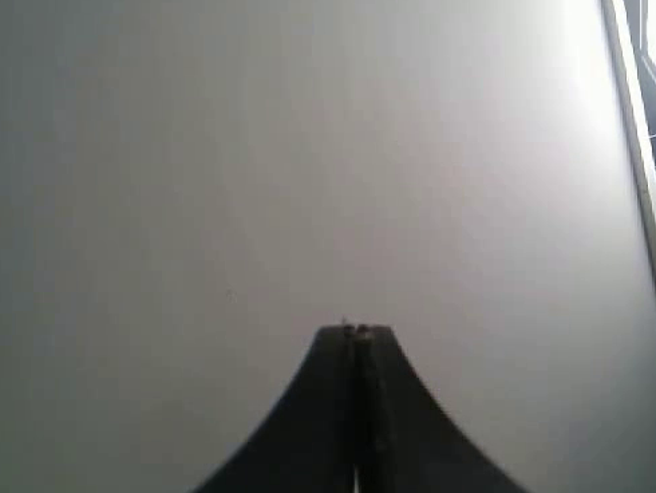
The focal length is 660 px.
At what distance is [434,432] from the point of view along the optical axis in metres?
0.085

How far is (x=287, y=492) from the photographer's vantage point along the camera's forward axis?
0.232 feet

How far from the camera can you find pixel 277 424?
0.086 meters

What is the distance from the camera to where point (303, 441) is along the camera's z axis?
8.1 centimetres

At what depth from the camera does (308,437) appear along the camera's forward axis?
0.082m

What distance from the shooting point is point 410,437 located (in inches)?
3.23

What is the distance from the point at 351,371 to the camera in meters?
0.100

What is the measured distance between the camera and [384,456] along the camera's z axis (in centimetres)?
7.9

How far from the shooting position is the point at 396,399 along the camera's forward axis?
91mm
